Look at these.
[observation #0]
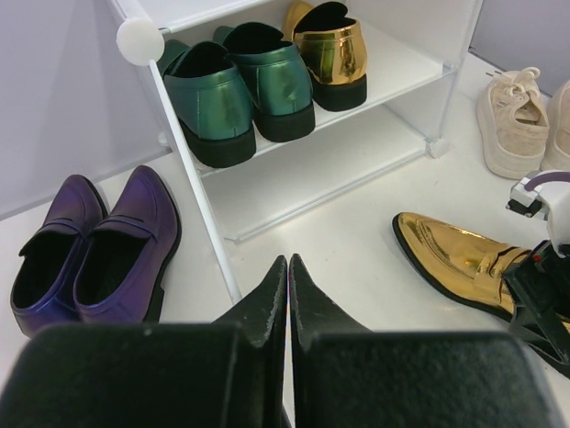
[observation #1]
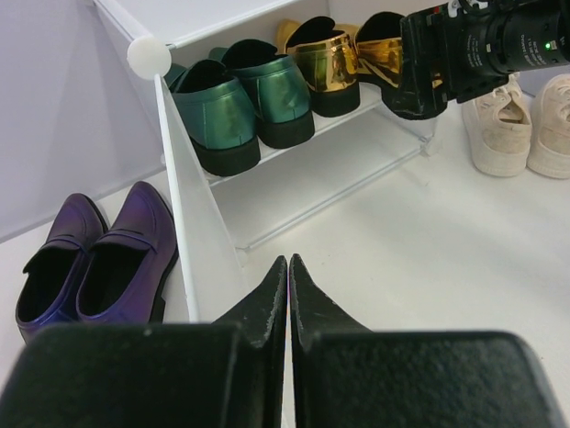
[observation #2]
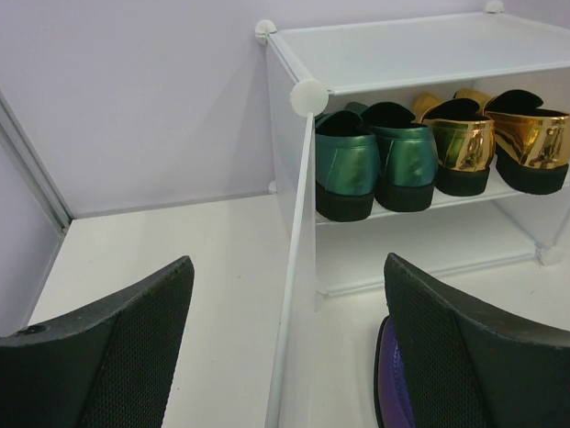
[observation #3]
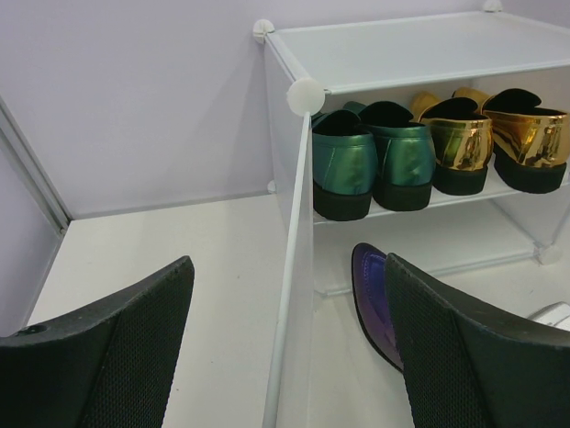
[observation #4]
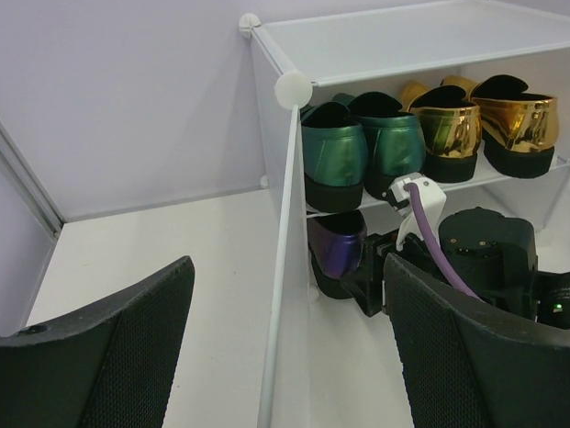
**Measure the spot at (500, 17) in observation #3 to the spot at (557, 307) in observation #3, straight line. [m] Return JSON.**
{"answer_m": 0.507}

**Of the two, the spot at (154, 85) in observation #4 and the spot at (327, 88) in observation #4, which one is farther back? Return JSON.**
{"answer": "spot at (154, 85) in observation #4"}

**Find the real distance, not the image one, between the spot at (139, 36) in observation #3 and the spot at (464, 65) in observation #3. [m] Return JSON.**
{"answer_m": 0.480}

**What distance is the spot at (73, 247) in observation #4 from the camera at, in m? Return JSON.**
{"answer_m": 0.683}

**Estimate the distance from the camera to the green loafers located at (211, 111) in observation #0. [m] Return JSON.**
{"answer_m": 0.402}

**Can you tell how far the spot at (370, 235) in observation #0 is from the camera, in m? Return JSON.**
{"answer_m": 0.545}

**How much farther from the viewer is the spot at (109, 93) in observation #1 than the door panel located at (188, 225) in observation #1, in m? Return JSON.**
{"answer_m": 0.356}

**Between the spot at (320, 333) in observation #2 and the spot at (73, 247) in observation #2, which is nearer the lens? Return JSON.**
{"answer": "spot at (320, 333) in observation #2"}

